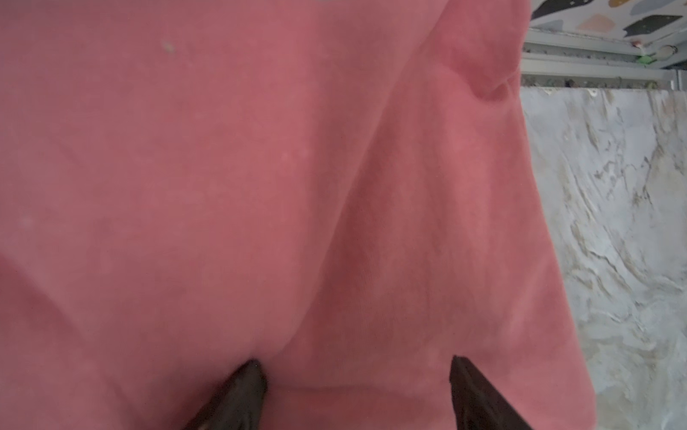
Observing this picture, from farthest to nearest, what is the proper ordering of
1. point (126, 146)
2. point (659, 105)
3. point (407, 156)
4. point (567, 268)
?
point (659, 105) → point (567, 268) → point (407, 156) → point (126, 146)

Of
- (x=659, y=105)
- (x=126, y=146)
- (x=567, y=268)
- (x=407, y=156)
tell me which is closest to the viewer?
(x=126, y=146)

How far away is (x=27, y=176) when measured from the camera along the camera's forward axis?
0.235ft

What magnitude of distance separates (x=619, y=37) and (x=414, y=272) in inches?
13.93

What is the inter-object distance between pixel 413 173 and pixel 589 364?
0.19 meters

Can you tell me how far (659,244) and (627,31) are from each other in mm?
194

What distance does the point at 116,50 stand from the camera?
0.256ft

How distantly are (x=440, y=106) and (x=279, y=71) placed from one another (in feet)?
0.19

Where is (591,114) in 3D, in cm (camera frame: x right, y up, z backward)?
(17.2, 6.5, -19.2)

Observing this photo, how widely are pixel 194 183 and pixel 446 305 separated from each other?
0.10 metres

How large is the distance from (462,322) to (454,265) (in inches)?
0.85

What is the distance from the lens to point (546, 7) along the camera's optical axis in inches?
8.33

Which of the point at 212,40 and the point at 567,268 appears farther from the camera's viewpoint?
the point at 567,268

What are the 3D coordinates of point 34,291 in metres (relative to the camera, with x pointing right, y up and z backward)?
(-0.075, -0.017, -0.073)

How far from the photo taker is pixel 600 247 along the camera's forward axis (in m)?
0.19

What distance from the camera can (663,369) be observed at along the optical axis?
22.6 centimetres

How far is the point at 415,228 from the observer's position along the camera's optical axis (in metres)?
0.11

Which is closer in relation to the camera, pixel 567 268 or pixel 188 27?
pixel 188 27

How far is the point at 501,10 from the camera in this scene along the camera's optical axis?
0.10m

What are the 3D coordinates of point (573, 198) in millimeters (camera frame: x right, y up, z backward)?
(151, 10, -181)

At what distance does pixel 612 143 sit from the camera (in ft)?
0.66

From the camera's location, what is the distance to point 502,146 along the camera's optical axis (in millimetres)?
117
